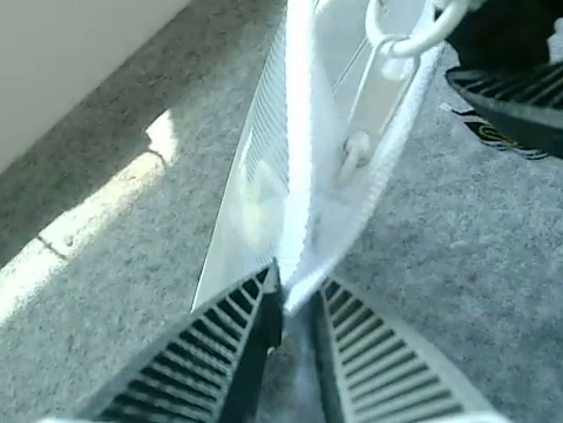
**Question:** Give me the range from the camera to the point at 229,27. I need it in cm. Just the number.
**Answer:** 44.7

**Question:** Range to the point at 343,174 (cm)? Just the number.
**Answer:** 11.5

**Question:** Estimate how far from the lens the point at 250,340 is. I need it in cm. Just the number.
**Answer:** 10.3

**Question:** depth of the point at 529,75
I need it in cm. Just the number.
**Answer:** 9.7

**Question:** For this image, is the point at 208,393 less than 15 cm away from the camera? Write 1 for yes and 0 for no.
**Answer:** 1

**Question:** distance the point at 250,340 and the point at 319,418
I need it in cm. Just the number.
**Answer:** 15.6

